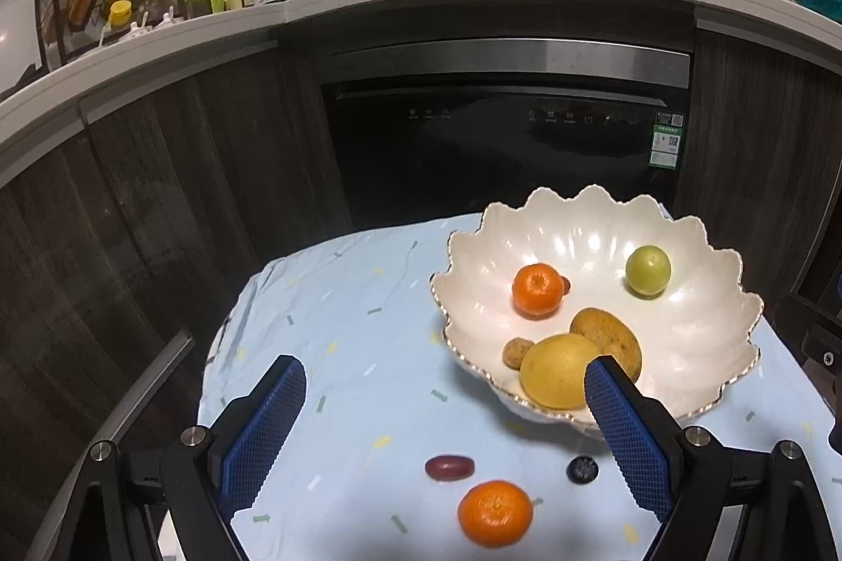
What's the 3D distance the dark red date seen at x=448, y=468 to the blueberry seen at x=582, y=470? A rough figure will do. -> ~9 cm
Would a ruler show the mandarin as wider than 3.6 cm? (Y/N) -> Y
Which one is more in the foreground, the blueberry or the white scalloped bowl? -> The blueberry
